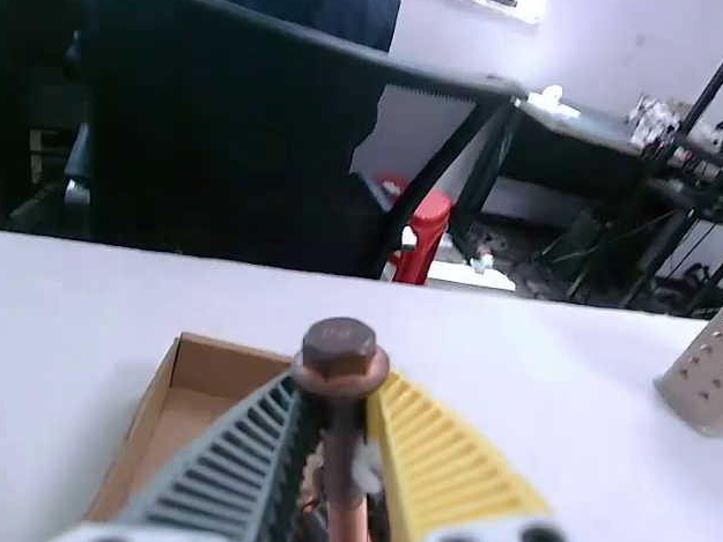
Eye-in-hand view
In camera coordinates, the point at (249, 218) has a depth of 71.9 cm.
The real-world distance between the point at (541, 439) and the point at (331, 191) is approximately 42.1 cm.
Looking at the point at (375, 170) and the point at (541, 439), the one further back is the point at (375, 170).
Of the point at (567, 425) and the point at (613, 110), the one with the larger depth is the point at (613, 110).
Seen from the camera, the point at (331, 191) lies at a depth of 71.4 cm.
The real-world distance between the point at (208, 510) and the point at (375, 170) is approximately 65.0 cm.
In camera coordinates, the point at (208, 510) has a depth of 8.3 cm.
